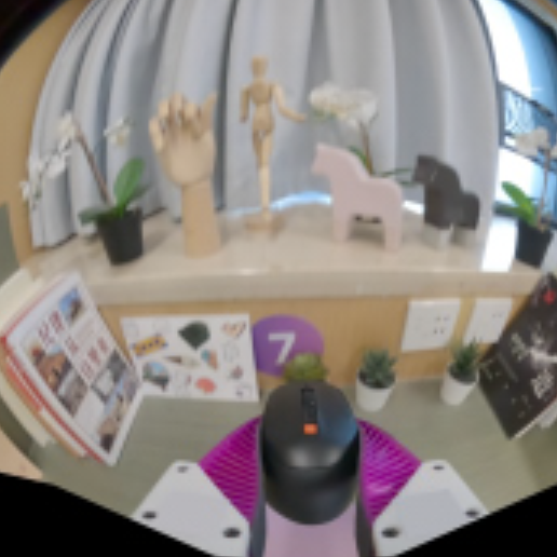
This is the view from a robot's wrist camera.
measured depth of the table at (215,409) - 411 mm.
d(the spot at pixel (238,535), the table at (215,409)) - 391 mm.
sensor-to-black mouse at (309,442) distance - 108 mm.
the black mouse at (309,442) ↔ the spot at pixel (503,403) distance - 433 mm.
